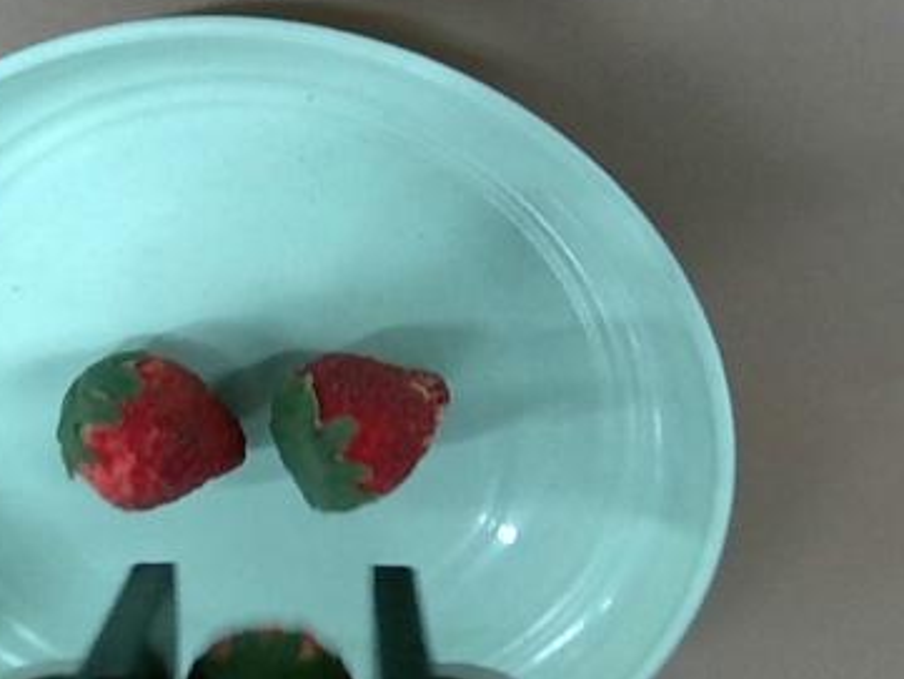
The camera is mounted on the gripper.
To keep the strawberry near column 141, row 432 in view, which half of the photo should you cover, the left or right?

right

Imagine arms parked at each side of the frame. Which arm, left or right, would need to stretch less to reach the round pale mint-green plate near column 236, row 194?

left

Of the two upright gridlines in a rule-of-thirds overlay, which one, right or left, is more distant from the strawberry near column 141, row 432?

right

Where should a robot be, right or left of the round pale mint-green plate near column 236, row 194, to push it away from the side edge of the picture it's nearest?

left

